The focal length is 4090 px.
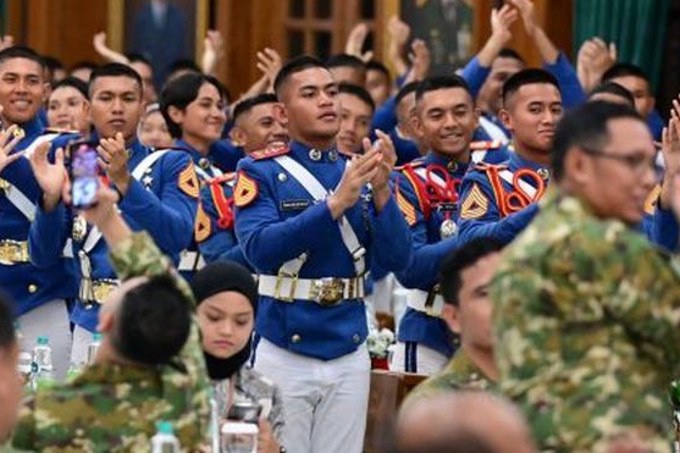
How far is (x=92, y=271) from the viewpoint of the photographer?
1580 centimetres

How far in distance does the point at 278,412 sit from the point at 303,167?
2.20 meters

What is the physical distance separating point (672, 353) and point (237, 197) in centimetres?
619

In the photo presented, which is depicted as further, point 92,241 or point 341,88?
point 341,88

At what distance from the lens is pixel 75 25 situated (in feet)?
90.3

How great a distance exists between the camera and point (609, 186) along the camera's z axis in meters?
8.72

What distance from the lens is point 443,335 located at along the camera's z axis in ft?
50.6

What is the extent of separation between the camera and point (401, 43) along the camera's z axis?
2372cm

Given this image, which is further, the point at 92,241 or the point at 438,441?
the point at 92,241

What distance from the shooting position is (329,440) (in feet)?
47.9

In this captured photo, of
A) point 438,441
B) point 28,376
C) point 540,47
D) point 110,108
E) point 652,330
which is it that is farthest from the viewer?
point 540,47

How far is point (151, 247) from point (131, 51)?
16.6 meters

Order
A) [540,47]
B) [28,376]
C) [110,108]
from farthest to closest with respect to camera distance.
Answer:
[540,47], [110,108], [28,376]

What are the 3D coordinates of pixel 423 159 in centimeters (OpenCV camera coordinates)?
(34, -27, 1652)

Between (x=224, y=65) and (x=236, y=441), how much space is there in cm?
1525

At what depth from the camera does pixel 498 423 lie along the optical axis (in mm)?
6824

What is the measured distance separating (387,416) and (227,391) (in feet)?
5.54

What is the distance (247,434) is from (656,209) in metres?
4.87

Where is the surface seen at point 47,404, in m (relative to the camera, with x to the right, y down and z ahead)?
(-0.73, 0.45, 10.21)

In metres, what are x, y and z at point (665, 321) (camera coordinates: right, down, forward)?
(0.68, 0.20, 8.54)

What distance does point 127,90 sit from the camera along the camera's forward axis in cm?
1654

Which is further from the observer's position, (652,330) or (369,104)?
(369,104)

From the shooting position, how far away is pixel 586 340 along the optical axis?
8.68 meters
